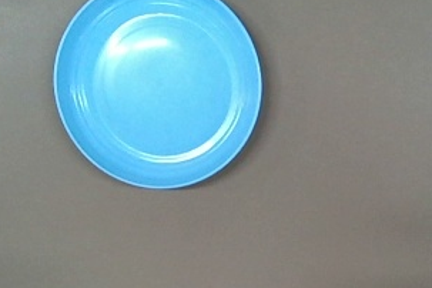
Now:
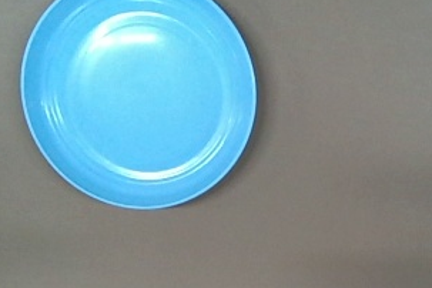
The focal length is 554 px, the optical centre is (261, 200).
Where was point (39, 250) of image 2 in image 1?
[65, 229]
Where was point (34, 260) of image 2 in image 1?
[61, 238]
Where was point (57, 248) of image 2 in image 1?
[82, 228]
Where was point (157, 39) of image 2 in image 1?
[173, 37]
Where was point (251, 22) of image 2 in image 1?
[256, 21]
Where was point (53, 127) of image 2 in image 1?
[81, 116]
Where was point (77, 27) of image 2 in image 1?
[103, 27]
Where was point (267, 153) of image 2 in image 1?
[271, 138]
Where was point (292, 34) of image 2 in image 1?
[293, 32]
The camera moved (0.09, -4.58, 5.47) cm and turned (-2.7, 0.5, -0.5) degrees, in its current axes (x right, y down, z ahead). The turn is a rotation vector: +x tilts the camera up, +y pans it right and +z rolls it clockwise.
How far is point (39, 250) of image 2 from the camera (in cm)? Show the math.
Same point in image 1: (65, 229)
Lens distortion: small
Without the rotation = (65, 229) rotated by (2.7, -0.5, 0.5) degrees = (60, 201)
Parallax in y = 201 - 250 = -49 px
Pixels from centre = 201 - 200 = 1 px
Depth = (focal length * move down - pixels from centre * move ahead) / parallax = (554 * (-4.58) - 1 * 5.47) / (-49) = (-2537.32 - 5.47) / (-49) = -2542.79 / (-49) = 51.9 cm
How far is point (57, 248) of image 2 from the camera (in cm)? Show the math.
Same point in image 1: (82, 228)
Lens distortion: small
Without the rotation = (82, 228) rotated by (2.7, -0.5, 0.5) degrees = (77, 200)
Parallax in y = 200 - 248 = -48 px
Pixels from centre = 200 - 200 = 0 px
Depth = (focal length * move down - pixels from centre * move ahead) / parallax = (554 * (-4.58) - 0 * 5.47) / (-48) = (-2537.32 - 0) / (-48) = -2537.32 / (-48) = 52.9 cm
